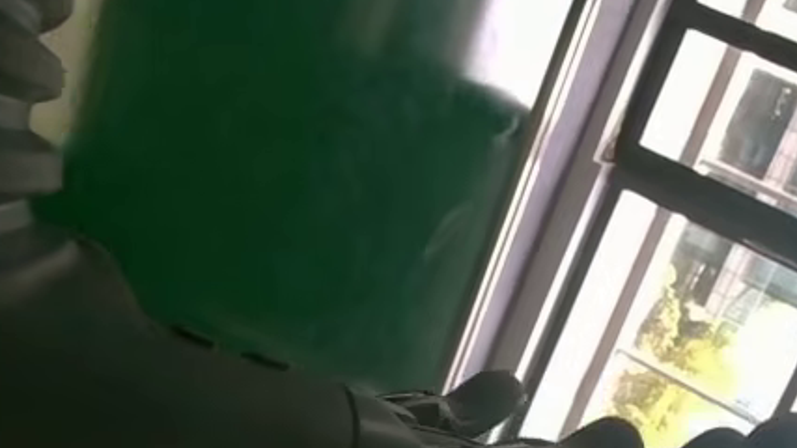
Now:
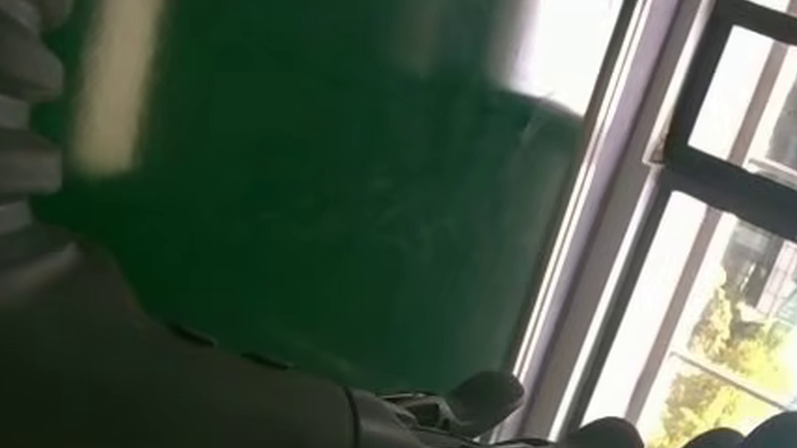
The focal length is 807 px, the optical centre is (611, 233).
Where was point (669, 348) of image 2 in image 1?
[615, 345]
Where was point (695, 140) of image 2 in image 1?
[646, 140]
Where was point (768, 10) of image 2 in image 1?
[722, 14]
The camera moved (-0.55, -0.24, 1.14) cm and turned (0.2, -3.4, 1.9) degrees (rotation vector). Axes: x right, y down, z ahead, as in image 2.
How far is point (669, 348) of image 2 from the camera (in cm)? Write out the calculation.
In image 1: (615, 345)
Lens distortion: small
Corrected for the turn = (615, 345) rotated by (-0.2, 3.4, -1.9) degrees = (667, 347)
Disparity in x = 667 - 669 = -2 px, too small to triangulate
Estimated depth ≈ 330.8 cm
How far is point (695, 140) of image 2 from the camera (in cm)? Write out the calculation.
In image 1: (646, 140)
Lens distortion: small
Corrected for the turn = (646, 140) rotated by (-0.2, 3.4, -1.9) degrees = (691, 141)
Disparity in x = 691 - 695 = -4 px, too small to triangulate
Estimated depth ≈ 307.6 cm
